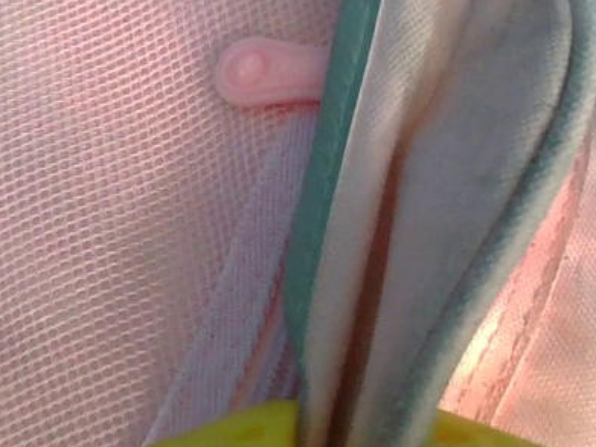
How much distance separates the camera from the bag seen at (461, 157)? 8.8 cm.
Tell me how far into the scene point (473, 99) sits, measured from the camera. 9.2 cm.
Compute the depth of point (509, 84) in camera coordinates. 8.8 cm.
Report the depth value at point (208, 409). 11.3 cm.
How far off is point (339, 150) from whoever took this picture? 9.9 cm.
Please tell me the depth of point (455, 151) as seen from the camera. 9.0 cm.
Depth of point (415, 264) from the viewer? 8.5 cm.
